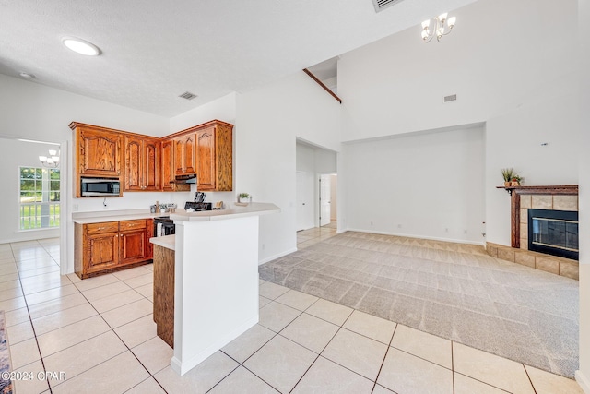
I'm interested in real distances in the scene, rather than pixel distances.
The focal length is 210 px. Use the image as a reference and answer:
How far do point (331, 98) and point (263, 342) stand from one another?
6.25 metres

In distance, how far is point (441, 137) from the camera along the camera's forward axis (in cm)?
588

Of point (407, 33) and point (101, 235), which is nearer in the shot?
point (101, 235)

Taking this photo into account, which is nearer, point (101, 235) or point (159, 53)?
point (159, 53)

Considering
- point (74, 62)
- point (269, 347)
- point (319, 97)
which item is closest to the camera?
point (269, 347)

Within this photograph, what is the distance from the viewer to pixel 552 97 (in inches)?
159

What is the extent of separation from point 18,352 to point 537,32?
8818 millimetres

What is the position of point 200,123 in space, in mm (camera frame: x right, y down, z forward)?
(-1818, -1419, 4094)

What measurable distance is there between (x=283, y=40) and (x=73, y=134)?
3.86m

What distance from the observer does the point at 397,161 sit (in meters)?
6.52

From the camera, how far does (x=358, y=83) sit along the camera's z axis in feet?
21.6

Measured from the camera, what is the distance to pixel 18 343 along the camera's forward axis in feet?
6.25

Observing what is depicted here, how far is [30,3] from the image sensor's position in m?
1.79

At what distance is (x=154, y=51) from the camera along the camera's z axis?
2473mm

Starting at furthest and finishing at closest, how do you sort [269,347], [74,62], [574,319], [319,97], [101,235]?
1. [319,97]
2. [101,235]
3. [74,62]
4. [574,319]
5. [269,347]

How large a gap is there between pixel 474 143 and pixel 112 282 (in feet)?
26.7

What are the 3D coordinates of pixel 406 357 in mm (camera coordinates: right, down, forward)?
(919, 1328, 1761)

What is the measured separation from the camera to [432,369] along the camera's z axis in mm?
1638

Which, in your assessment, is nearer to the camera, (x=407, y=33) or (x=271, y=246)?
(x=271, y=246)

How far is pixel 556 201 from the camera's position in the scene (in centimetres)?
377

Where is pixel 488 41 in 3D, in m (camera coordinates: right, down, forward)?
(4.33, -3.47, 4.77)

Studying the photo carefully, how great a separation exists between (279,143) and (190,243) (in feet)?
10.4

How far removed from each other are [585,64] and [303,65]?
2433 mm
